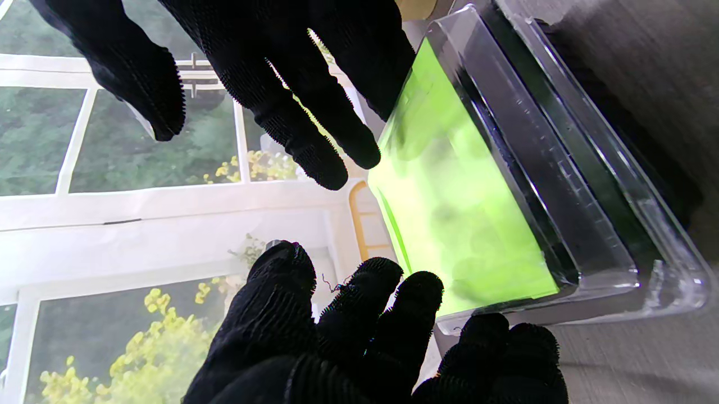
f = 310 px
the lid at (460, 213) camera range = 4.9 inches
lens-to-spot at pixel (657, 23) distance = 4.7 inches
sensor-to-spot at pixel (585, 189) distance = 3.6 inches
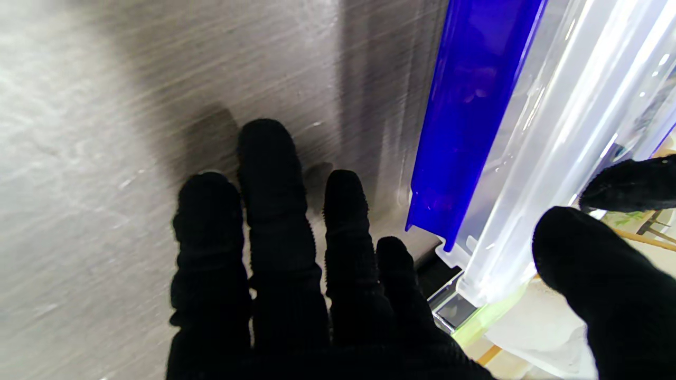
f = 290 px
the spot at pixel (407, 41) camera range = 4.7 inches
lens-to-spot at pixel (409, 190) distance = 7.2 inches
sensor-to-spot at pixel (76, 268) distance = 3.8 inches
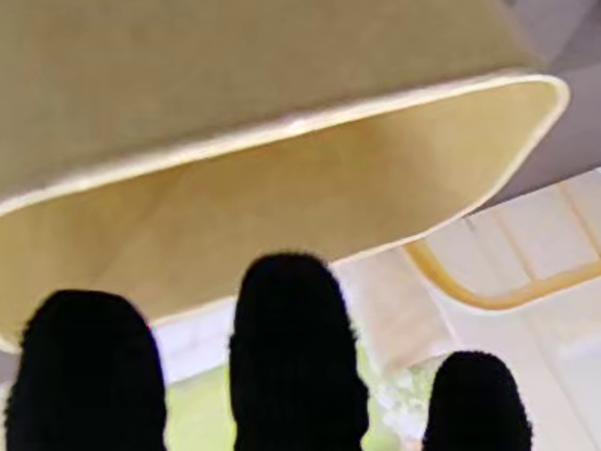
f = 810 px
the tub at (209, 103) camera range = 7.4 inches
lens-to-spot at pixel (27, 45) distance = 7.5 inches
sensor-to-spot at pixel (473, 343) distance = 19.2 inches
